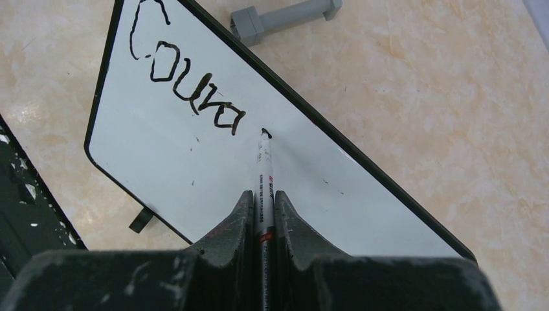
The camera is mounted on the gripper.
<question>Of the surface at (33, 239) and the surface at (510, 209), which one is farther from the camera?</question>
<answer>surface at (510, 209)</answer>
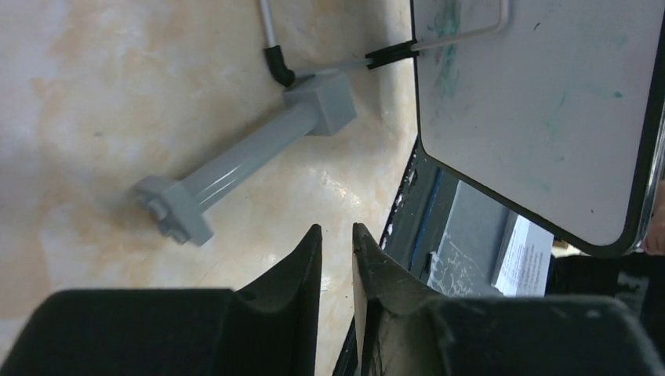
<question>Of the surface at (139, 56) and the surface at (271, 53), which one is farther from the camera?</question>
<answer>surface at (271, 53)</answer>
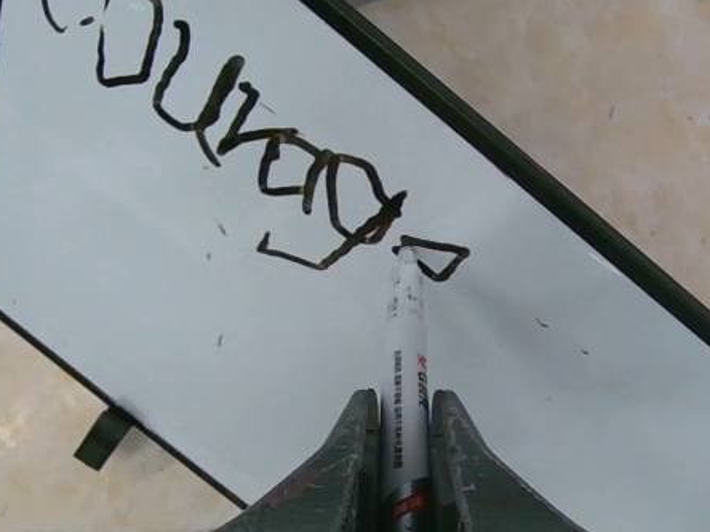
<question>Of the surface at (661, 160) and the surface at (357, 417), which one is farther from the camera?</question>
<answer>surface at (661, 160)</answer>
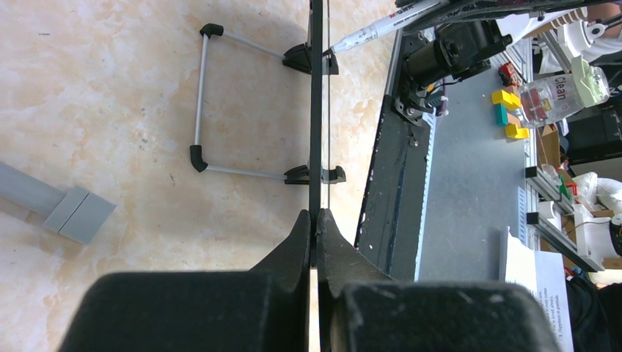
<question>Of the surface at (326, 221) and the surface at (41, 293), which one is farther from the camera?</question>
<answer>surface at (41, 293)</answer>
